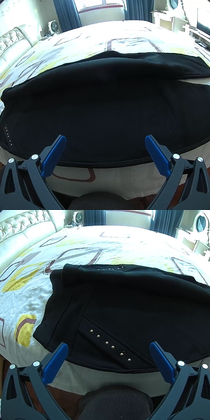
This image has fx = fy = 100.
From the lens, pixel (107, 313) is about 6.9 inches away.
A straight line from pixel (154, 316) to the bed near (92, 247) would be 17.9 inches long.
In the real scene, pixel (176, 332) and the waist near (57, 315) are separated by 9.1 inches, point to point.
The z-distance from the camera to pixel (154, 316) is 6.7 inches.
